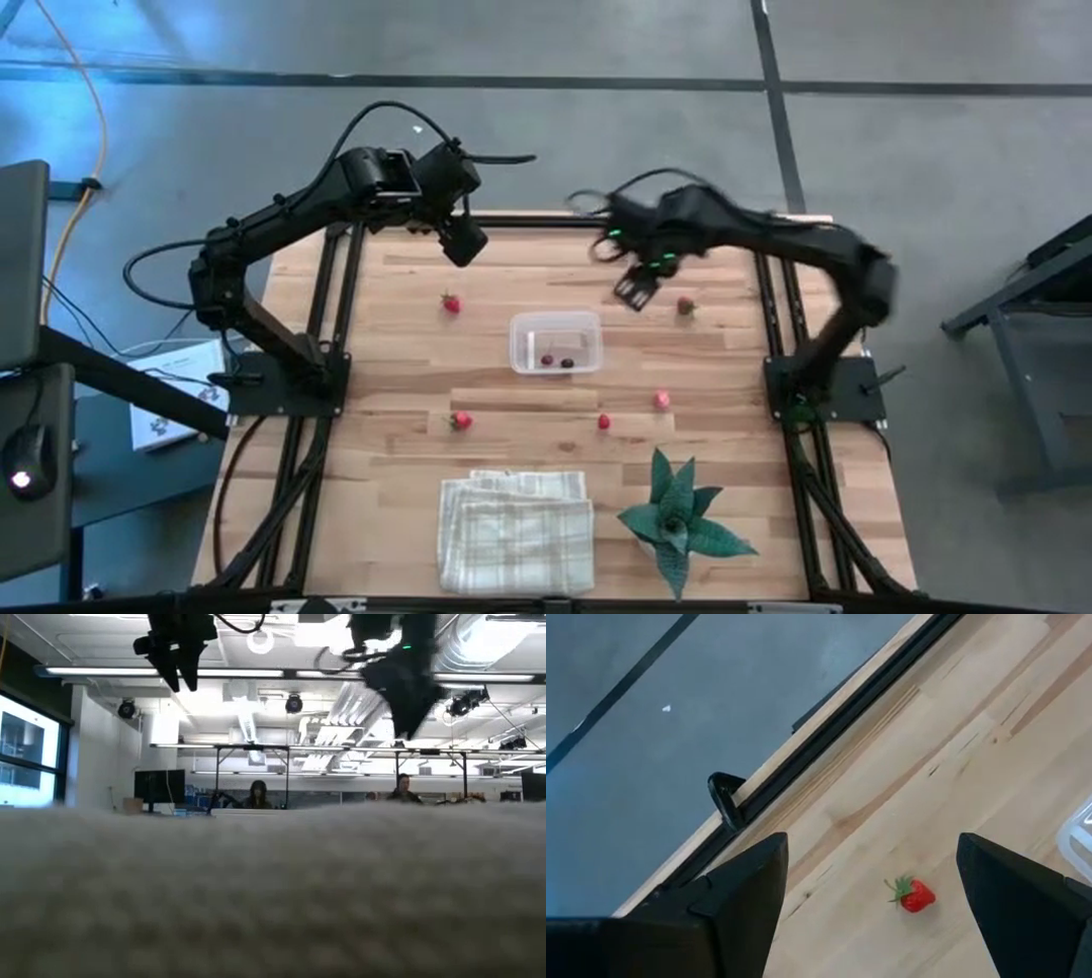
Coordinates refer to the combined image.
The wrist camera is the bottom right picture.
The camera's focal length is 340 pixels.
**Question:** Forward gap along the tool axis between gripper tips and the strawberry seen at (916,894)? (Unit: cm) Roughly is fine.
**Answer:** 19 centimetres

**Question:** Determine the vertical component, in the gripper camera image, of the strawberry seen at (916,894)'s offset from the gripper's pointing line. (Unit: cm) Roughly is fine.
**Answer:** 16 centimetres down

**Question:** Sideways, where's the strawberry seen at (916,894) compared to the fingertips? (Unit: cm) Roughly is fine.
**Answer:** 6 centimetres to the right

